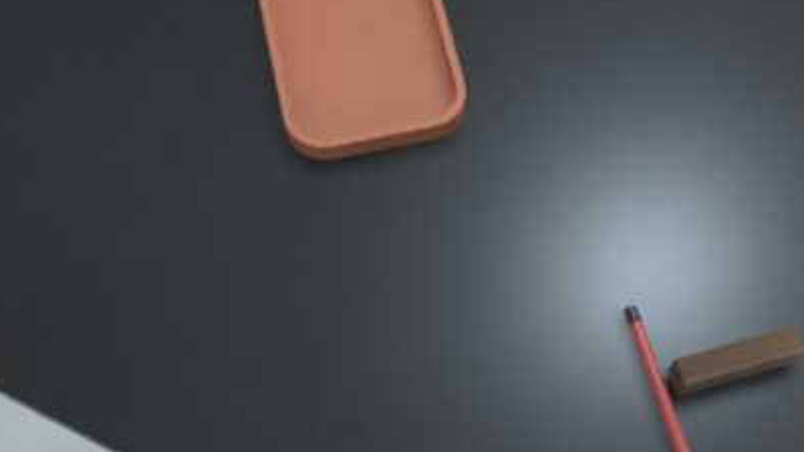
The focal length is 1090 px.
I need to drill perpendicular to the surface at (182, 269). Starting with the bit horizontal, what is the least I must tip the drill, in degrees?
90 deg
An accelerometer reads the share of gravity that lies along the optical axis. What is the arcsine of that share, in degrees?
66 deg
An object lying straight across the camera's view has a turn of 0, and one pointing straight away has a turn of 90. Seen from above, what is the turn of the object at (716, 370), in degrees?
15 deg
